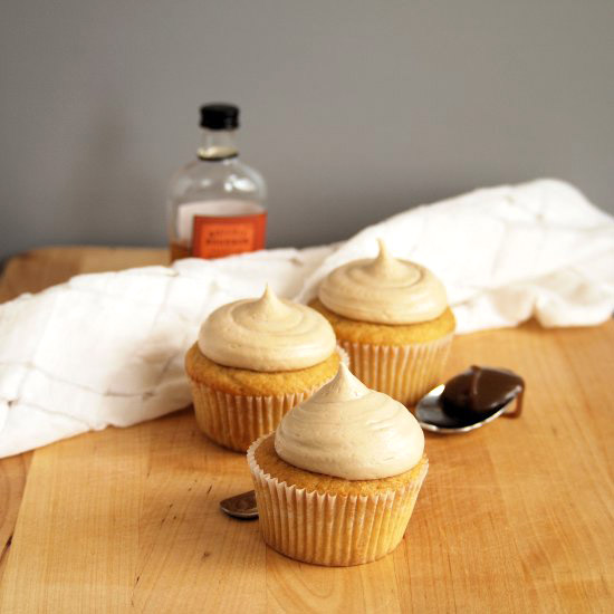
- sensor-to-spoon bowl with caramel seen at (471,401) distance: 70 centimeters
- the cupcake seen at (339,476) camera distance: 60 centimeters
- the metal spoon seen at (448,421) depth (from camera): 71 centimeters
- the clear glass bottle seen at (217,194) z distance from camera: 81 centimeters
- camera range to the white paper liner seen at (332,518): 60 centimeters
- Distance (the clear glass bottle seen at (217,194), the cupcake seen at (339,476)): 26 centimeters
